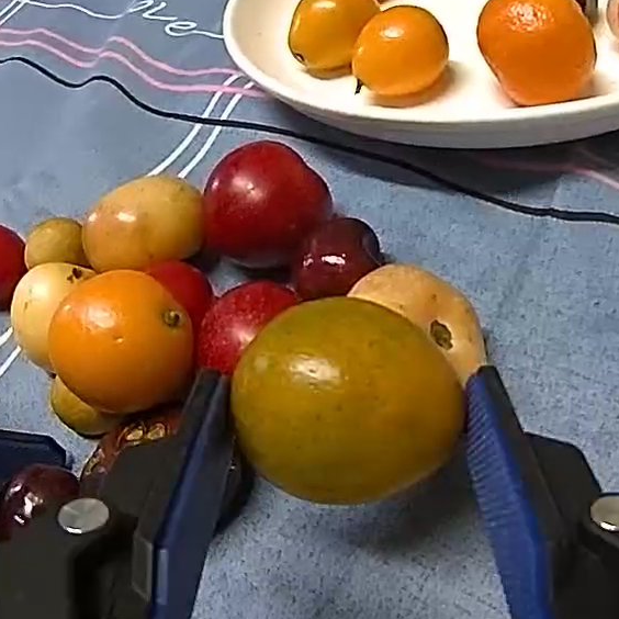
Question: A hand sweeping in sideways from the right side of the frame would come level with which one first, the yellow-green fruit at <347, 402> or the orange at <536, 41>?
Answer: The orange

Question: Is the orange at <536, 41>'s center x pixel coordinate greater than the yellow-green fruit at <347, 402>'s?
Answer: Yes

Question: Switching sharp focus from the orange at <536, 41> to the yellow-green fruit at <347, 402>, should the focus distance move nearer or farther?
Answer: Nearer

